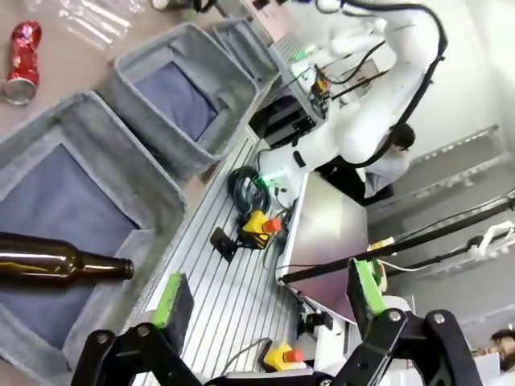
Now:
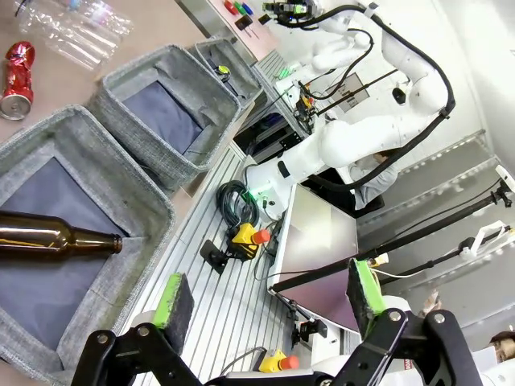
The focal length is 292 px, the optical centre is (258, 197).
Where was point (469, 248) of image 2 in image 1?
[477, 246]
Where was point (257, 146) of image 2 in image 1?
[269, 128]
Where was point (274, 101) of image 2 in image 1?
[289, 84]
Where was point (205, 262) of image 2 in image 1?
[215, 250]
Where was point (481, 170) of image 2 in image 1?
[492, 166]
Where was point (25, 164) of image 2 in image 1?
[29, 152]
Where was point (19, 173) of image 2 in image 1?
[24, 162]
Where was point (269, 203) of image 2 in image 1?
[280, 190]
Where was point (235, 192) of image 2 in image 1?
[247, 178]
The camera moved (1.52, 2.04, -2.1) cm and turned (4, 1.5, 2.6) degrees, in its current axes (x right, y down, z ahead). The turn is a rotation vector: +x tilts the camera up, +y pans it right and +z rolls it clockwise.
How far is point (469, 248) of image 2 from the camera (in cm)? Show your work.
Same point in image 1: (477, 246)
Lens distortion: too large to triangulate
Depth by eye: about 112.2 cm
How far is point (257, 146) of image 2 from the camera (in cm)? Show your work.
Same point in image 1: (269, 128)
Lens distortion: small
Corrected for the turn = (269, 128) rotated by (-4, -1.5, -2.6) degrees = (259, 149)
Parallax in y = 149 - 146 = 3 px, too small to triangulate
Depth by eye: about 236.4 cm
